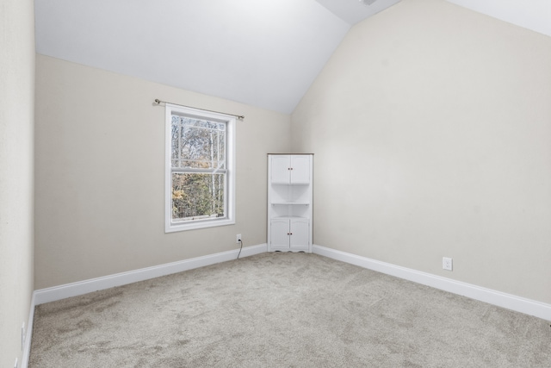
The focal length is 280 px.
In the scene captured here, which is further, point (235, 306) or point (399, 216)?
point (399, 216)

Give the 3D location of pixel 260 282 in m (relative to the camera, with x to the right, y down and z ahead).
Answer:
(-0.17, 1.14, 3.28)

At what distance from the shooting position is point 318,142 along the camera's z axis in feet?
14.8

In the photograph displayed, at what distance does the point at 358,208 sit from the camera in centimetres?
395

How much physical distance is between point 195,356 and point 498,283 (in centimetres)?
282

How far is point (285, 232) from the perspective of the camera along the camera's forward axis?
462 centimetres

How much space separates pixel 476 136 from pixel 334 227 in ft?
7.05

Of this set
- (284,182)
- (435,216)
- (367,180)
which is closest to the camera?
(435,216)

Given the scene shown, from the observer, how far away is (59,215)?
276cm

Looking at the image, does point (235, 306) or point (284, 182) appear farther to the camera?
point (284, 182)

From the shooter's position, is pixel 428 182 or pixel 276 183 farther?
pixel 276 183

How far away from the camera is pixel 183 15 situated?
9.69 ft

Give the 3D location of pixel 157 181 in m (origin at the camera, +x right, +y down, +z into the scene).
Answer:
(-1.44, -0.03, 3.44)

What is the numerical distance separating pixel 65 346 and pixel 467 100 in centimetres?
411

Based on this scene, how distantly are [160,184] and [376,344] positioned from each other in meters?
2.81

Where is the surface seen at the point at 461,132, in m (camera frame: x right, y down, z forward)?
(1.94, -0.54, 2.97)

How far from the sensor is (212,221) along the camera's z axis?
13.2ft

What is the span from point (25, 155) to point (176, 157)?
199cm

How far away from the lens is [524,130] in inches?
102

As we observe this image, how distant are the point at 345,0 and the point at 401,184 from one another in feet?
7.73

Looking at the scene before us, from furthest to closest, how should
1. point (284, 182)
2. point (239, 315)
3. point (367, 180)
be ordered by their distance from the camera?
point (284, 182) → point (367, 180) → point (239, 315)

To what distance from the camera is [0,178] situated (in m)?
0.94

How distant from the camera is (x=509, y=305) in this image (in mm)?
2645
